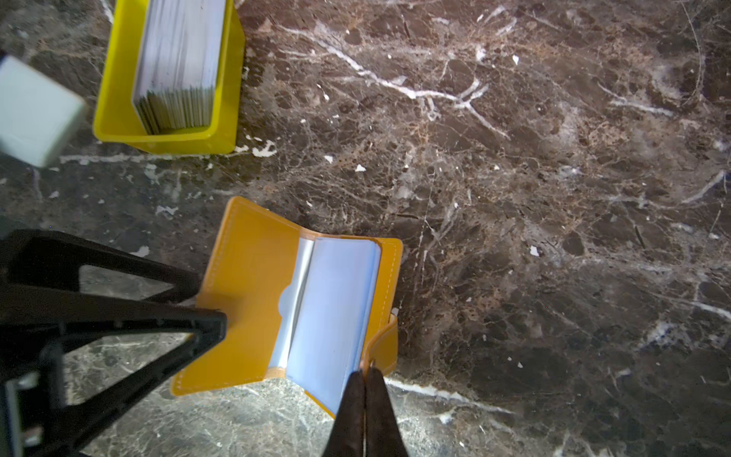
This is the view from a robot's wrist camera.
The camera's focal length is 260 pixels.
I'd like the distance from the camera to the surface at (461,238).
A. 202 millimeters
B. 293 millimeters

A.

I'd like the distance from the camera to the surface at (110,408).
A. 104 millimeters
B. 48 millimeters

A.

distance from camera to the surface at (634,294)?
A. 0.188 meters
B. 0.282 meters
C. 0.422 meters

A.

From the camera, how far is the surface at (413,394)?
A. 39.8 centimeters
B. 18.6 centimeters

B.

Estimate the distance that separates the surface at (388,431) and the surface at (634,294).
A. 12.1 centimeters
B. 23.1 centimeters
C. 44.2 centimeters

B.

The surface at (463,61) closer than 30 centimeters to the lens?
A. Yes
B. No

A.

